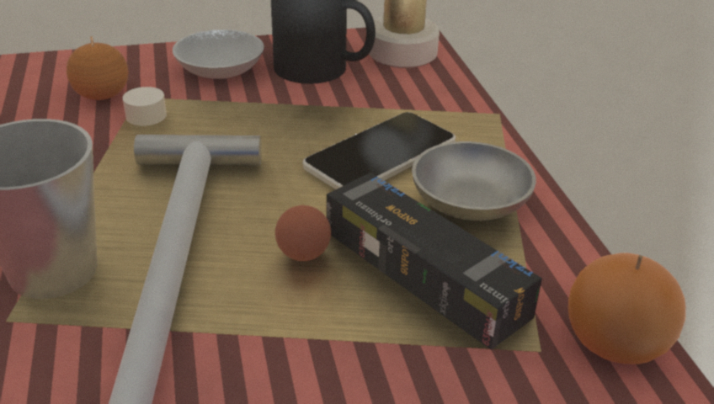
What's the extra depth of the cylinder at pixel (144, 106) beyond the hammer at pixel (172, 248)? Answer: roughly 18.2cm
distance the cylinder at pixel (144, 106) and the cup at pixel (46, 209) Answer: roughly 26.2cm
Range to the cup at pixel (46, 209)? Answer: roughly 53.1cm
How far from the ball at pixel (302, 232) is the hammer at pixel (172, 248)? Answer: roughly 9.6cm
